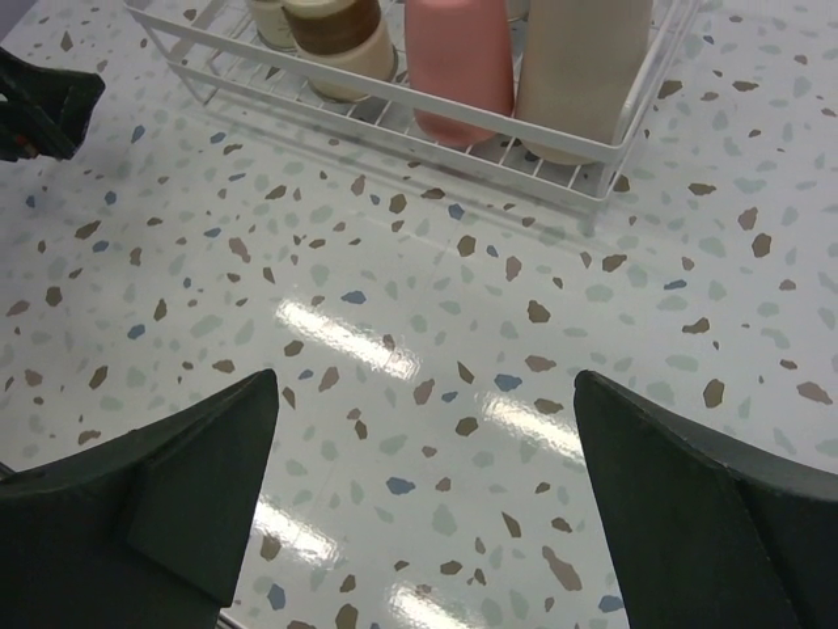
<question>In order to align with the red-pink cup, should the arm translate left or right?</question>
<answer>right</answer>
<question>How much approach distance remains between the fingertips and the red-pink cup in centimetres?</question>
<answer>25.0</answer>
